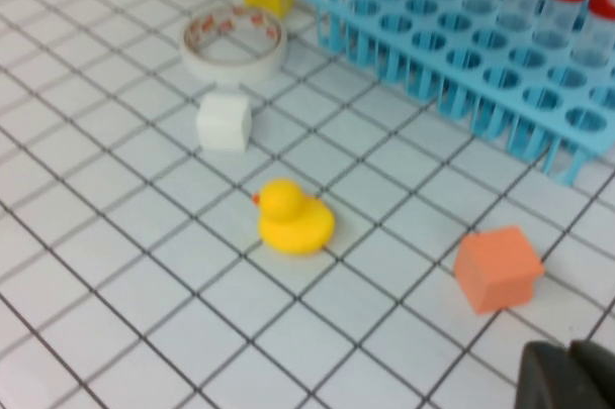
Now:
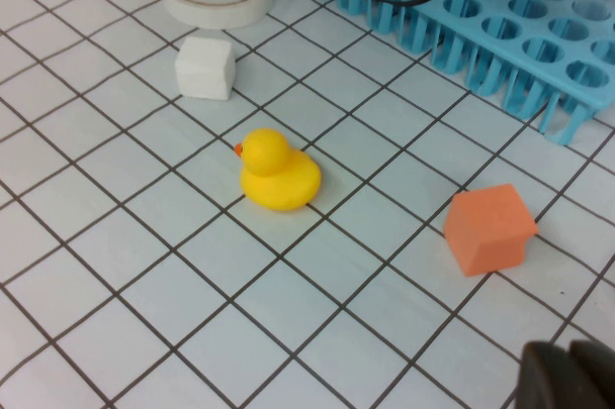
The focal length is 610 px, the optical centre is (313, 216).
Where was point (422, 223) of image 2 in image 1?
[432, 264]
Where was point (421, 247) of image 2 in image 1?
[432, 287]
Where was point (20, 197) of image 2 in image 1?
[53, 248]
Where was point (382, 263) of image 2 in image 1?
[395, 302]
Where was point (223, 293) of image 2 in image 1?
[243, 334]
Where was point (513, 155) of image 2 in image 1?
[519, 195]
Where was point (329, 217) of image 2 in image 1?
[343, 259]
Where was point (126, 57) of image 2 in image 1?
[150, 113]
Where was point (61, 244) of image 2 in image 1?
[90, 291]
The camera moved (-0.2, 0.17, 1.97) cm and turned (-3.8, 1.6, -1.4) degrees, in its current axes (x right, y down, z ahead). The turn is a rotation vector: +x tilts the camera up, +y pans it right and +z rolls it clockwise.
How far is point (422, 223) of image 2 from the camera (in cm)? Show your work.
Match in image 1: (432, 264)
Lens distortion: small
With the camera's turn undone = (432, 264) rotated by (3.8, -1.6, 1.4) degrees = (413, 226)
Shift in x = 413 - 422 = -9 px, too small to triangulate
Depth ≈ 37.9 cm
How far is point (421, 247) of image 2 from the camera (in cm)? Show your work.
Match in image 1: (432, 287)
Lens distortion: small
With the camera's turn undone = (432, 287) rotated by (3.8, -1.6, 1.4) degrees = (413, 249)
Shift in x = 413 - 421 = -8 px, too small to triangulate
Depth ≈ 36.7 cm
